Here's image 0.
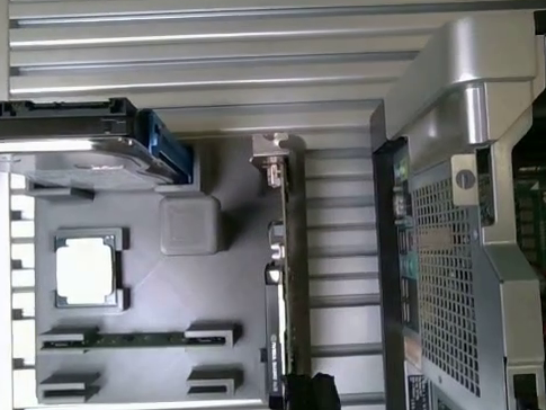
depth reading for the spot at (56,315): 34.5 cm
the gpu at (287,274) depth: 27.5 cm
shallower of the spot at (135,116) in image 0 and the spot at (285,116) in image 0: the spot at (135,116) in image 0
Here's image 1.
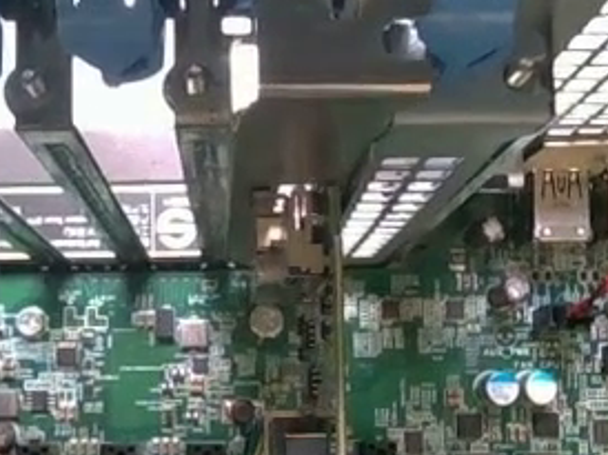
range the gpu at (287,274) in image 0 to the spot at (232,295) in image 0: 9.1 cm
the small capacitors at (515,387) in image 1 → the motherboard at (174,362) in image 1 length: 8.3 cm
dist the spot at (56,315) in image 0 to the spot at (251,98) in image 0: 23.4 cm
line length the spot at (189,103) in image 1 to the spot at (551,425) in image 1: 14.4 cm
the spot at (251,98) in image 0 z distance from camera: 37.0 cm
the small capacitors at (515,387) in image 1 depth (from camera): 21.1 cm
